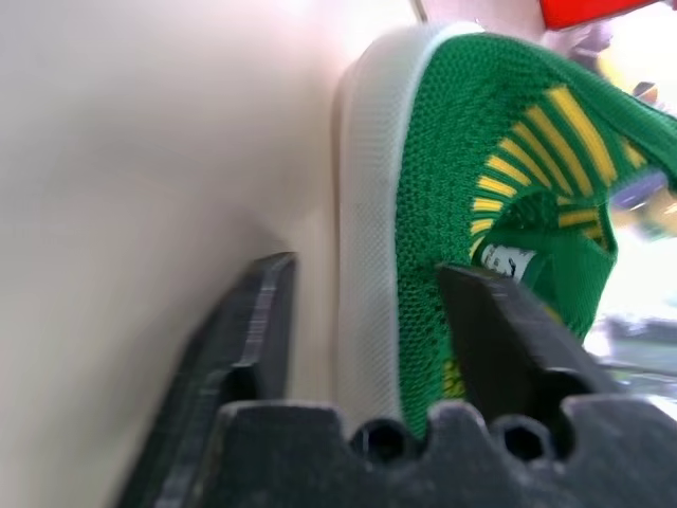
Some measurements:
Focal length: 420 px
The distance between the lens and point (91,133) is 3.2 in.
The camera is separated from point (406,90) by 4.0 in.
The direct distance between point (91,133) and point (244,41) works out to 1.8 in.
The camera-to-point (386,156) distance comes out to 4.0 in.
